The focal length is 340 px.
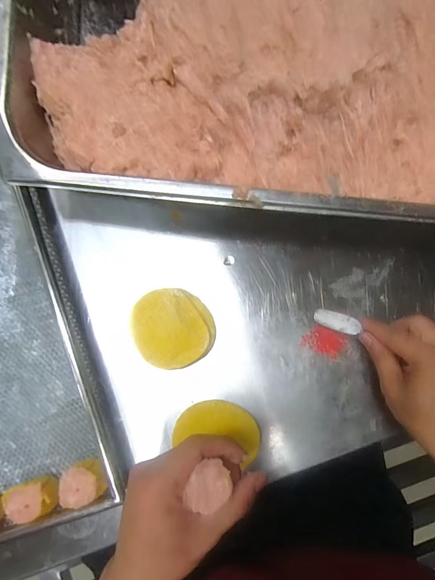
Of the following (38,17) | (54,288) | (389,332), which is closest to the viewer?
(389,332)

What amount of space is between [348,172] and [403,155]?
53mm

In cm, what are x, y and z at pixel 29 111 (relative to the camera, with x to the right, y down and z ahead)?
(-16.0, -14.7, 34.9)

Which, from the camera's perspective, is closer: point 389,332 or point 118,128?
point 389,332

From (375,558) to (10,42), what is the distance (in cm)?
65.0

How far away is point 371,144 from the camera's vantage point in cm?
34.6

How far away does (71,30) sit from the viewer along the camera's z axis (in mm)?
403

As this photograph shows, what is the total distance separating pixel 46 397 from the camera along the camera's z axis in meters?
0.33

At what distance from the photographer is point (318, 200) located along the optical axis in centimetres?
30.5

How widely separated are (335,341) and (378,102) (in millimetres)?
227

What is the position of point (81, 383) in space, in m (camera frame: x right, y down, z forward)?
(-0.124, 0.090, 0.313)

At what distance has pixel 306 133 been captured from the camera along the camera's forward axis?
0.35m

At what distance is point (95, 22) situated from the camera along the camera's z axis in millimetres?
411

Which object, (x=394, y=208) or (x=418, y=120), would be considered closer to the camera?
(x=394, y=208)

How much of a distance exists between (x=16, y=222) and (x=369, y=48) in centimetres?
34.9

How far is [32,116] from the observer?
1.149 ft

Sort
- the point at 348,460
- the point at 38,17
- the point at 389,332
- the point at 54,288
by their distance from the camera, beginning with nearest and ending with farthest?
the point at 389,332 → the point at 54,288 → the point at 38,17 → the point at 348,460

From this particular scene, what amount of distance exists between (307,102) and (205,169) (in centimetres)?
11.1

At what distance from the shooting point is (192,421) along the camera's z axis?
300mm

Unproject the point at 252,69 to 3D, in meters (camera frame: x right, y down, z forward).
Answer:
(0.034, -0.183, 0.329)

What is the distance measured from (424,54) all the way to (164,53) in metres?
0.25

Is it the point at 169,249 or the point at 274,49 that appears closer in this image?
the point at 274,49

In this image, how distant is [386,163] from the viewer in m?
0.35
